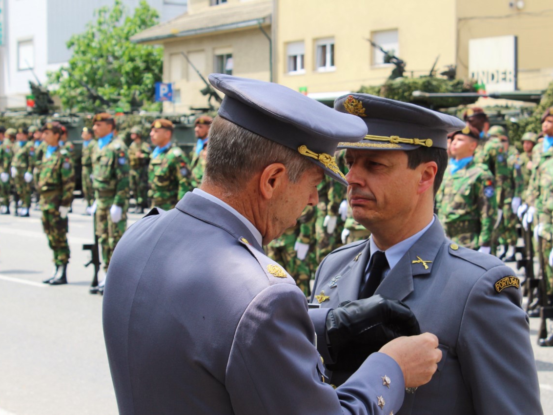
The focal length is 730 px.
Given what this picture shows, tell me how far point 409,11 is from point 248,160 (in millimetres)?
23479

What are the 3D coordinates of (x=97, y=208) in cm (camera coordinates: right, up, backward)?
(-235, -1, -965)

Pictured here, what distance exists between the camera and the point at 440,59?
23222mm

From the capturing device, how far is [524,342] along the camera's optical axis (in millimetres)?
2015

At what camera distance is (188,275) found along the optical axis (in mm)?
1596

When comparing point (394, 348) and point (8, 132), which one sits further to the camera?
point (8, 132)

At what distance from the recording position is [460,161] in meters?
7.25

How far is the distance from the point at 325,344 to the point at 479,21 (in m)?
23.0

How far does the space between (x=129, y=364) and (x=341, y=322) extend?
572mm

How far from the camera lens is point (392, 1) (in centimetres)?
2445

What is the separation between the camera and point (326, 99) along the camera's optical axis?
21.8 meters

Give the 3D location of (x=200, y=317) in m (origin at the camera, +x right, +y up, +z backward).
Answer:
(-0.16, -0.23, -1.55)

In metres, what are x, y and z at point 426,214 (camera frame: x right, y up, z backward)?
(0.50, -0.02, -2.43)

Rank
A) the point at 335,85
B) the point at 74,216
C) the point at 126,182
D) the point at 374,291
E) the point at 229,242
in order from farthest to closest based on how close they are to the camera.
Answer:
1. the point at 335,85
2. the point at 74,216
3. the point at 126,182
4. the point at 374,291
5. the point at 229,242

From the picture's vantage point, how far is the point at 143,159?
1715 cm

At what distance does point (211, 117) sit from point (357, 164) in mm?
15113

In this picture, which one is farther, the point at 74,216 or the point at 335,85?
the point at 335,85

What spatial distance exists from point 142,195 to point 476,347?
56.0 ft

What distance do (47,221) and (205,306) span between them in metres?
9.13

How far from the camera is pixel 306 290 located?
8.82 m

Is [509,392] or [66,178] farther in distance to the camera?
[66,178]

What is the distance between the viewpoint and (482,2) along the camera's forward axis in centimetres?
2335

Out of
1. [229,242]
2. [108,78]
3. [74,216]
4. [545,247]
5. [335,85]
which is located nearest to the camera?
[229,242]
